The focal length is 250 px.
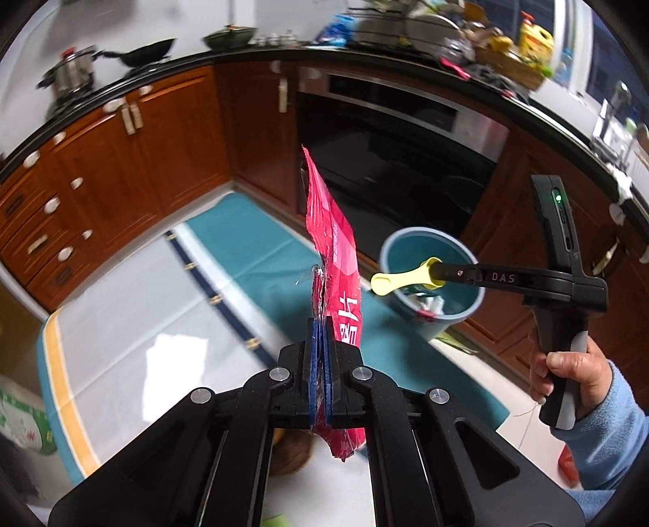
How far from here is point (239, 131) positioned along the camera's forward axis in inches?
37.54

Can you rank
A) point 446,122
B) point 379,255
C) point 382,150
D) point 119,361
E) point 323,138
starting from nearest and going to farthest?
point 119,361
point 446,122
point 382,150
point 323,138
point 379,255

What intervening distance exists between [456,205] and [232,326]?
55.2cm

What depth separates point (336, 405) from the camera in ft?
0.22

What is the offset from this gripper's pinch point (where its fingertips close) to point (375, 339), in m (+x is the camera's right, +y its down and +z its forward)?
(0.077, 0.066, 0.180)

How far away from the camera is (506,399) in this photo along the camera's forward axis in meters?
0.63

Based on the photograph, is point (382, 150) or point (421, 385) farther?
point (382, 150)

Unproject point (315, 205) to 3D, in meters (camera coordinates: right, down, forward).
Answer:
(-0.001, -0.031, 0.132)

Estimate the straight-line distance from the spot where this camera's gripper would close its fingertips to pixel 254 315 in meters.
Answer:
0.22

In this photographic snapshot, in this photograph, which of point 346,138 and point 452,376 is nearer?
point 452,376

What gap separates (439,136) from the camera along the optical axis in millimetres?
457

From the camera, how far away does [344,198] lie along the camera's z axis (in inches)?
31.54

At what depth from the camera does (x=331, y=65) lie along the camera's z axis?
50.7 cm

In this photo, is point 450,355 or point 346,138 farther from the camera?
point 450,355

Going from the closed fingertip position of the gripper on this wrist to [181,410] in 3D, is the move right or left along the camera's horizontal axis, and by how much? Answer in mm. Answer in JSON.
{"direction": "left", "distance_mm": 40}

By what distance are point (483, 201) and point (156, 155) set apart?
1.18 m

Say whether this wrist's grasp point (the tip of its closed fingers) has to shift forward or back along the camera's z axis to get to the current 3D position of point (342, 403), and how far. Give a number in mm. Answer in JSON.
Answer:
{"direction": "back", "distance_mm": 63}

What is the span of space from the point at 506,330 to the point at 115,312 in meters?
0.99

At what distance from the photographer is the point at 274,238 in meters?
0.42

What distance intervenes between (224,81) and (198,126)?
240mm

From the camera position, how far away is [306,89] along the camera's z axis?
612 millimetres

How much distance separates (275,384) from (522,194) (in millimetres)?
580

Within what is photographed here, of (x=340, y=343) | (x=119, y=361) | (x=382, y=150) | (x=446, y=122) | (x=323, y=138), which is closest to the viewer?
(x=340, y=343)

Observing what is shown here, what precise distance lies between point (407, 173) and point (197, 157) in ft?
3.13

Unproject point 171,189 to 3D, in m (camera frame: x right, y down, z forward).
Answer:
(-0.694, -0.351, 1.008)

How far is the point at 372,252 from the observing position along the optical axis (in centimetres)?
86.2

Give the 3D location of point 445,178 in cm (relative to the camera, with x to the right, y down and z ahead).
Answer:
(30.5, -20.0, 51.0)
